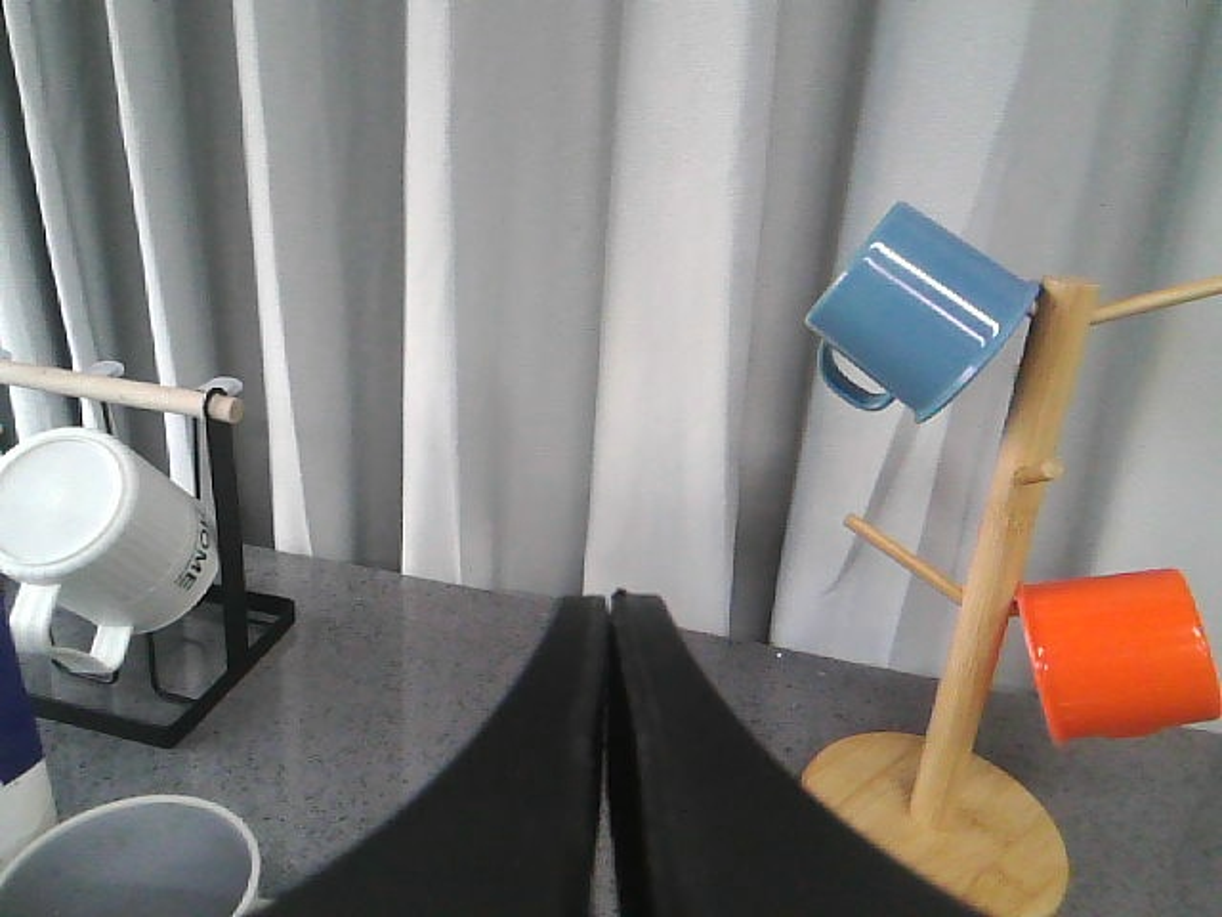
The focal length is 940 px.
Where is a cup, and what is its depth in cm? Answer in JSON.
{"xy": [919, 310], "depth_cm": 37.2}
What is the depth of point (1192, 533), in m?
0.54
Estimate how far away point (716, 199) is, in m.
0.53
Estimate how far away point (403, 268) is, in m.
0.63
